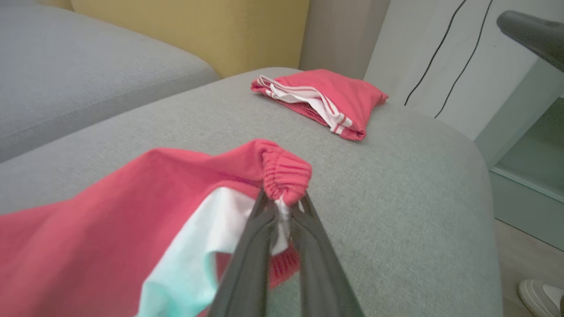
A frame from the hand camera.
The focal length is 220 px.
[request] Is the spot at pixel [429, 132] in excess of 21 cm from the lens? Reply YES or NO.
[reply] YES
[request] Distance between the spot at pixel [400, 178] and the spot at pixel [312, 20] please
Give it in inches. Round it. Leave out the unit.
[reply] 26
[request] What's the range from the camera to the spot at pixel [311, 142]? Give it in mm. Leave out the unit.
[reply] 282
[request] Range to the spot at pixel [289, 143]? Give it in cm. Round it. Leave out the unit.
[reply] 27
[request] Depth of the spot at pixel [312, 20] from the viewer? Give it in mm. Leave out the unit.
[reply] 695
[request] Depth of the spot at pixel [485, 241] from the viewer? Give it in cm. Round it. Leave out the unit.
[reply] 22
